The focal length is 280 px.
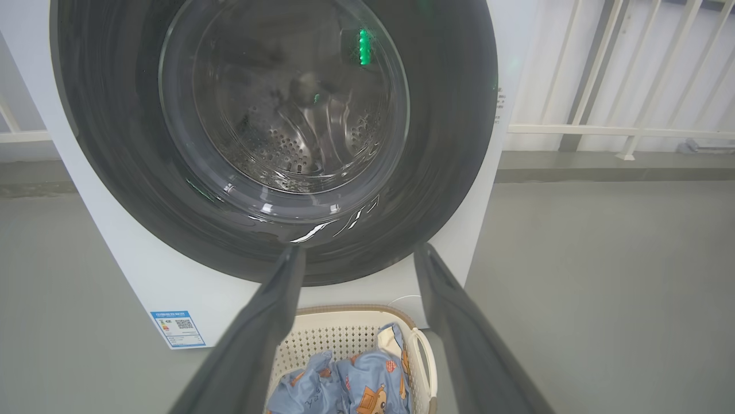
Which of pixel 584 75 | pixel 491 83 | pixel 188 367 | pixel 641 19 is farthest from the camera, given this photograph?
pixel 584 75

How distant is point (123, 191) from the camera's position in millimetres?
341

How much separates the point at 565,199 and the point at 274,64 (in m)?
1.269

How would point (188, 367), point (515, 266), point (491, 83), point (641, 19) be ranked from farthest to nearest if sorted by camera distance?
point (641, 19)
point (515, 266)
point (188, 367)
point (491, 83)

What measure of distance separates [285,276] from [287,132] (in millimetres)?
356

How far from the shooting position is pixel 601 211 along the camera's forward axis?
1099 millimetres

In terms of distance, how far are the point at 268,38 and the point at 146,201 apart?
0.252 meters

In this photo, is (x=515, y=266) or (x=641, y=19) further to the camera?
(x=641, y=19)

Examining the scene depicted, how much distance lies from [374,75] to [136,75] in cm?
26.4

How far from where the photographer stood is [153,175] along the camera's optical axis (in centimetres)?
34.5

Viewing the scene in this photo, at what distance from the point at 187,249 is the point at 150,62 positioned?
0.233 m

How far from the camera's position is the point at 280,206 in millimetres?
434

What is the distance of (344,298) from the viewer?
20.62 inches

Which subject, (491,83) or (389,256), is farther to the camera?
(389,256)

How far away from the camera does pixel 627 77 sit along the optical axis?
1114mm

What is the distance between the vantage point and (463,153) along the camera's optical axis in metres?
0.341

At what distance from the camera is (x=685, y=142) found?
1244mm

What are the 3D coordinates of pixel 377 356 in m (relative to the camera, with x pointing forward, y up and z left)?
(0.452, -0.214, -0.014)

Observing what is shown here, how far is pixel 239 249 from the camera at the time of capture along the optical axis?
1.326 feet

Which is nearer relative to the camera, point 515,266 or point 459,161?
point 459,161

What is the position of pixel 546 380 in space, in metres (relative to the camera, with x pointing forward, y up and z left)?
(0.537, -0.306, -0.343)

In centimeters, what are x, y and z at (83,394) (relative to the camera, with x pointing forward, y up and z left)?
(49.2, -31.8, 52.9)

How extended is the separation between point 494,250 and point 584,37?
1.040m
